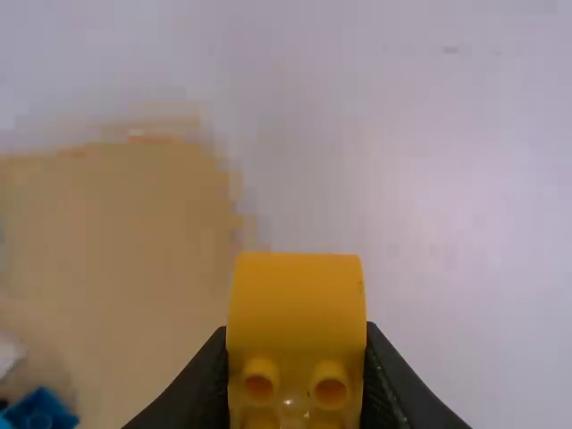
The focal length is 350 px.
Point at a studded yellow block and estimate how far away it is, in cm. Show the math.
Location: (297, 326)
Edge pixels: (226, 340), (365, 340)
Apparent size = 365 - 226 = 139 px
Actual size ≈ 3.2 cm
Distance from the camera = focal length × actual size / apparent size = 350 × 3.2 / 139 = 8.1 cm
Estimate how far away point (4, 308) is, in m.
0.201
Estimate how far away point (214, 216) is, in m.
0.180
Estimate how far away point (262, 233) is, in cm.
17.9
